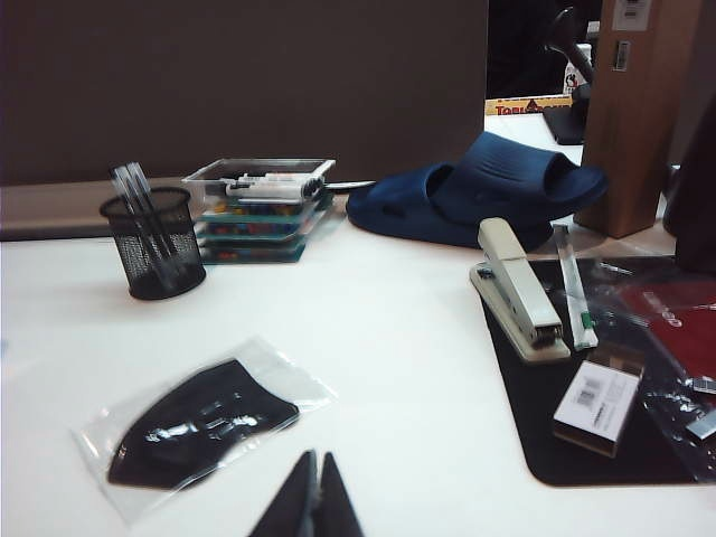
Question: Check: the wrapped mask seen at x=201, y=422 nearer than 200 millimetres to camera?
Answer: No.

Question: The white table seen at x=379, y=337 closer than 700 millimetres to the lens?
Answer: Yes.

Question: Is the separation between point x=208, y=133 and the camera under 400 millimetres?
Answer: No.

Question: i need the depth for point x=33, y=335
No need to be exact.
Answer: Around 505 millimetres.

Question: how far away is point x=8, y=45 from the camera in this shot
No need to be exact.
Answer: Around 725 millimetres.

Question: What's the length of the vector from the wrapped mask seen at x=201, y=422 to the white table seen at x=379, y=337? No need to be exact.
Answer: Around 163 millimetres.

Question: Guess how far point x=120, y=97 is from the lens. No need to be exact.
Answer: Around 750 millimetres.

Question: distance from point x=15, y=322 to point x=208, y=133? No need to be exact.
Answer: Around 372 millimetres.

